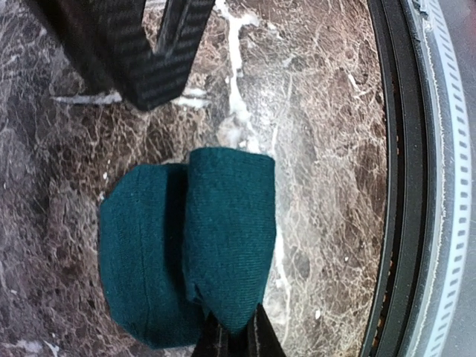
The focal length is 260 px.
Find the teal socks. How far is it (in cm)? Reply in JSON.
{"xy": [194, 245], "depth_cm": 7.8}
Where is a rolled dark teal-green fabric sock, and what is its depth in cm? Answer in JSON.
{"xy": [222, 222], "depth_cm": 7.7}
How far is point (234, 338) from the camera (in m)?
0.072
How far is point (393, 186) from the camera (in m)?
0.136
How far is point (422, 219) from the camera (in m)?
0.143
